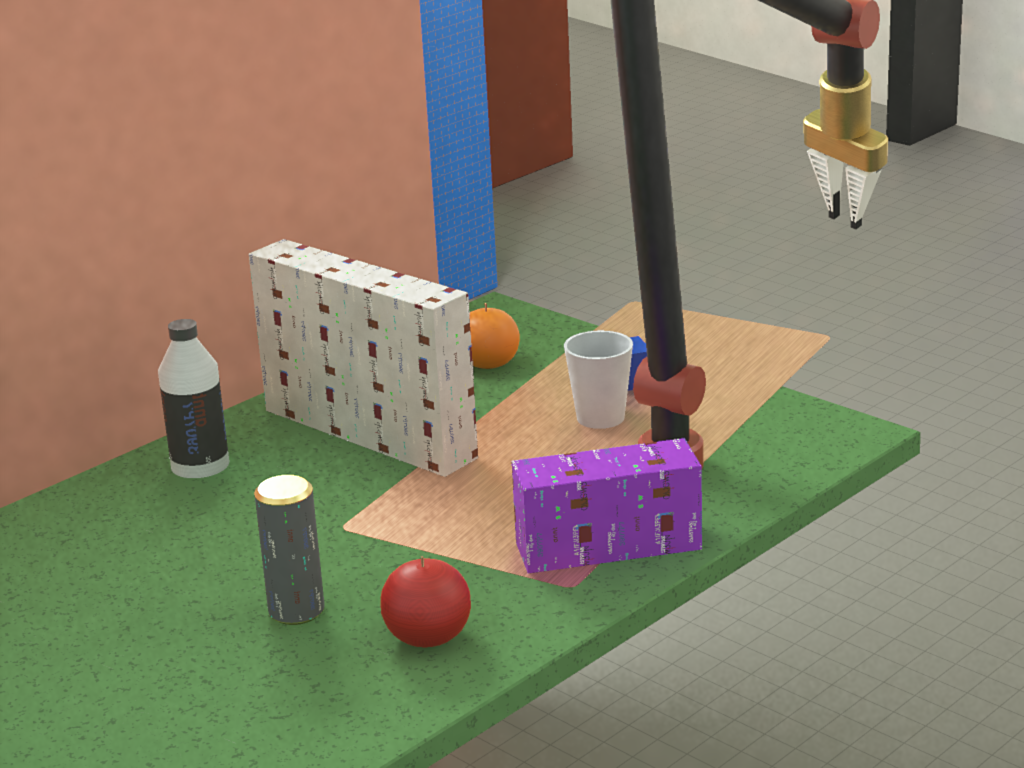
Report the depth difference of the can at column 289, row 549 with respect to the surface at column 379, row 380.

Roughly -1.0 feet.

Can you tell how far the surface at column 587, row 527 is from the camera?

Roughly 6.2 feet.

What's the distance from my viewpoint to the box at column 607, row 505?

Roughly 6.2 feet.

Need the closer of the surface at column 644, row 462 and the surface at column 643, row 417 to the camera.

The surface at column 644, row 462.

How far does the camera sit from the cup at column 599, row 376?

Roughly 7.1 feet.

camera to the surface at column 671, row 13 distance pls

Roughly 19.7 feet.

